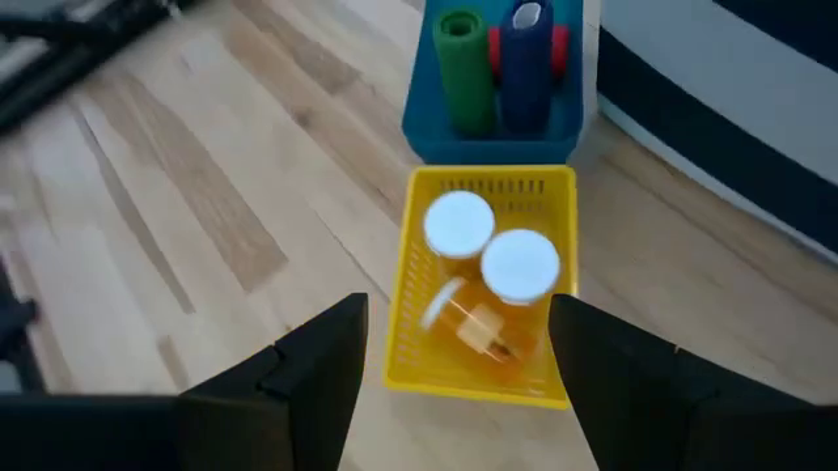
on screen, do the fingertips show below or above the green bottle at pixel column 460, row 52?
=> The fingertips appear below the green bottle at pixel column 460, row 52 in the picture.
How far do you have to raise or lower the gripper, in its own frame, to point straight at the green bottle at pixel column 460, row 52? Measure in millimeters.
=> The gripper's vertical error to the green bottle at pixel column 460, row 52, expressed in its own frame, is 72 millimeters up.
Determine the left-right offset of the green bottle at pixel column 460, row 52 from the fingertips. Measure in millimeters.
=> To be in line with the green bottle at pixel column 460, row 52, the fingertips should slide 17 millimeters to the right.
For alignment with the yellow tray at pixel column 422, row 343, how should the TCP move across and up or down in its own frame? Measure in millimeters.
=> The sideways and vertical offset from the gripper's axis to the yellow tray at pixel column 422, row 343 is 9 millimeters to the left and 123 millimeters down.
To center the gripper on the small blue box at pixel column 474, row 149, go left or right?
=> For alignment with the small blue box at pixel column 474, row 149, the direction of travel is right.
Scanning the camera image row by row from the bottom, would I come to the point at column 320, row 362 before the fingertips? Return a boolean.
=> True.
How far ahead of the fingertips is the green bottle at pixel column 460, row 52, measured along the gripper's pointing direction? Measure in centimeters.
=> In the pointing direction, the distance still to close between the jaws and the green bottle at pixel column 460, row 52 is 21.8 centimeters.
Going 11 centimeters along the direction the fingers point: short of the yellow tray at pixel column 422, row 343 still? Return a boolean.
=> True
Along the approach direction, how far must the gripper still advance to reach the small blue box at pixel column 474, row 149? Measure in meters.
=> Along where the gripper points, the separation between its tips and the small blue box at pixel column 474, row 149 is 0.208 meters.
